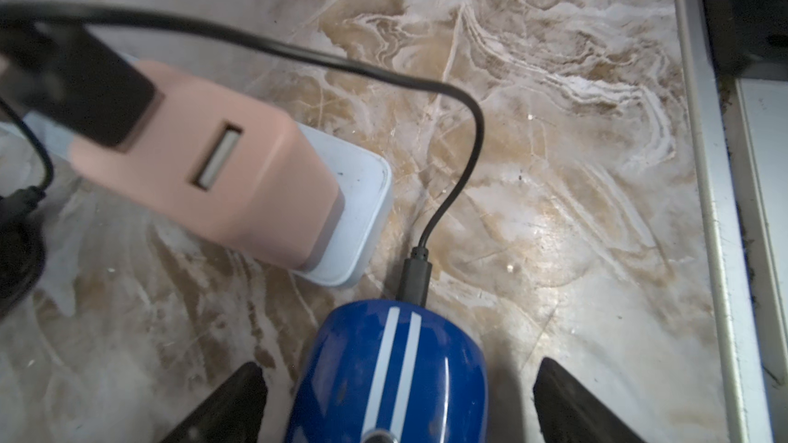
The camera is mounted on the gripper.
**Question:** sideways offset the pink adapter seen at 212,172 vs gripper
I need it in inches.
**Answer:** left: 1.3

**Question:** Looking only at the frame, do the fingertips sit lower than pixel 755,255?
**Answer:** yes

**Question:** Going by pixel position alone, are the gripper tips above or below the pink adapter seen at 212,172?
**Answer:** below

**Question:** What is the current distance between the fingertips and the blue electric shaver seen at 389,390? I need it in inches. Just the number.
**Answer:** 0.8

